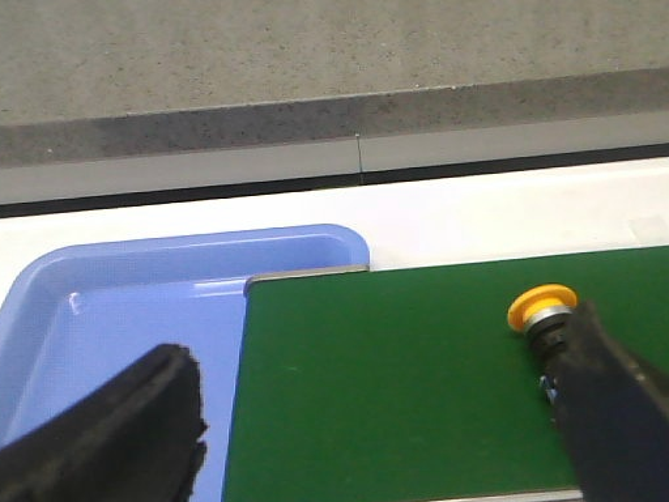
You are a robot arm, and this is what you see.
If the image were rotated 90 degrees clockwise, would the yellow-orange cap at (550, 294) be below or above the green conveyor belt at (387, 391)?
below
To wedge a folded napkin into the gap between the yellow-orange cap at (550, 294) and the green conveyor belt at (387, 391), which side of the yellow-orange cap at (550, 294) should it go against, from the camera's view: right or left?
left
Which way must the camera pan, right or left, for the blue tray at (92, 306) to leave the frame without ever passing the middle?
right
